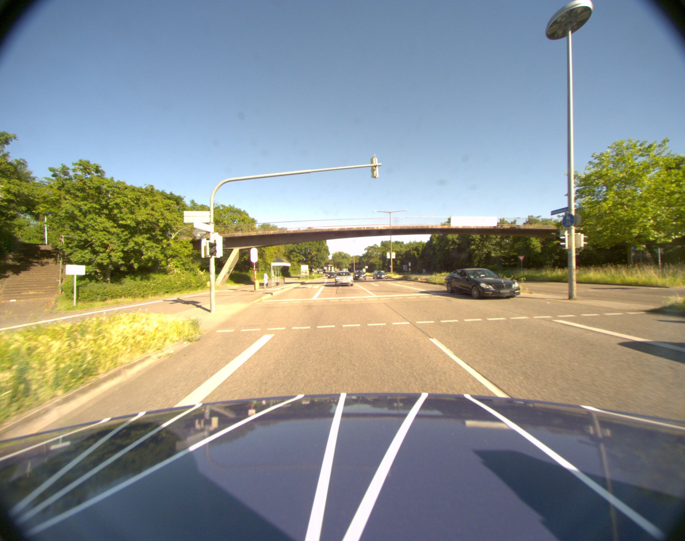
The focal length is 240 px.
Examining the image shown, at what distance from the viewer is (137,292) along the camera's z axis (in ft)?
47.1

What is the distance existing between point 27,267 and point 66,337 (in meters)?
21.5

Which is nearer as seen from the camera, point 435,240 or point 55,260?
point 55,260

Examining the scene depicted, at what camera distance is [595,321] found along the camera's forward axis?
679cm

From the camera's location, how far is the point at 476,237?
48775mm

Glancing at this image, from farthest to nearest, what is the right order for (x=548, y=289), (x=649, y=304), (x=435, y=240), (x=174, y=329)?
1. (x=435, y=240)
2. (x=548, y=289)
3. (x=649, y=304)
4. (x=174, y=329)

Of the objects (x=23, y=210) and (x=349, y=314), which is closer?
(x=349, y=314)

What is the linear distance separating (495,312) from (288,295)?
1318 cm

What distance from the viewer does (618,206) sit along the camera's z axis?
679 inches

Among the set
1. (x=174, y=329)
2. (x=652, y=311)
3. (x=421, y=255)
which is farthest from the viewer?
(x=421, y=255)

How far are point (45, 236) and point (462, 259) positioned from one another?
66.2 m

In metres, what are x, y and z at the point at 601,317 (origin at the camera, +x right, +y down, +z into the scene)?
(7.79, 1.33, 7.27)

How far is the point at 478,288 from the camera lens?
460 inches

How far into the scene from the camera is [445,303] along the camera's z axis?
11077mm

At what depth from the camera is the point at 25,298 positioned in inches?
544

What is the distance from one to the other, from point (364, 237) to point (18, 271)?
26710mm

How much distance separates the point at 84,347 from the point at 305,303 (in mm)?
9645

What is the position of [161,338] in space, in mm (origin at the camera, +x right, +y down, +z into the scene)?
(-3852, 1376, 5072)

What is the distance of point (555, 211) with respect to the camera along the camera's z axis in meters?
10.8

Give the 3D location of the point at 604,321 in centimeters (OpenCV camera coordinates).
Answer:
(732, 135, 676)

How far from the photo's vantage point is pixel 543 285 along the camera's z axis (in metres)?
18.0

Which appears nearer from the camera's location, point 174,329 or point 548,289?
point 174,329

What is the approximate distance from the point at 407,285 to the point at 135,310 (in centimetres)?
1987
